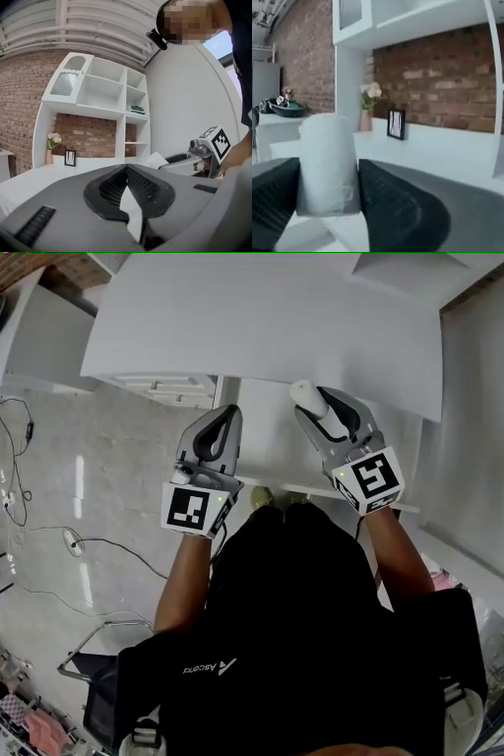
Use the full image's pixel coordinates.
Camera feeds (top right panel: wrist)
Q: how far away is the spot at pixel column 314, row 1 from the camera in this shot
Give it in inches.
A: around 54.9in
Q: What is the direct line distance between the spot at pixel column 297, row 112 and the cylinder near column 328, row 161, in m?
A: around 1.474m
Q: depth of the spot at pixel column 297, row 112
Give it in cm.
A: around 136.4cm
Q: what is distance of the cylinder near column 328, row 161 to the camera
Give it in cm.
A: around 9.4cm
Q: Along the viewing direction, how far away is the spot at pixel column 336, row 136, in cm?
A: around 10.2cm
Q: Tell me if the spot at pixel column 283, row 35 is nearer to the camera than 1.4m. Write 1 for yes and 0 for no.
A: 0
